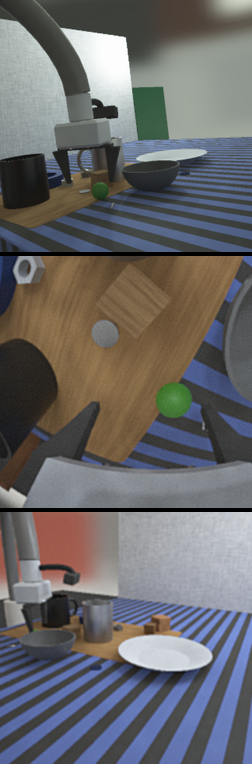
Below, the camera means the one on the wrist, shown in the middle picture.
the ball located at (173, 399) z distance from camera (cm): 13.5
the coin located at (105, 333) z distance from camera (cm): 14.3
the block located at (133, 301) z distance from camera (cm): 9.7
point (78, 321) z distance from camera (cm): 14.4
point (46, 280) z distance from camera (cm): 12.9
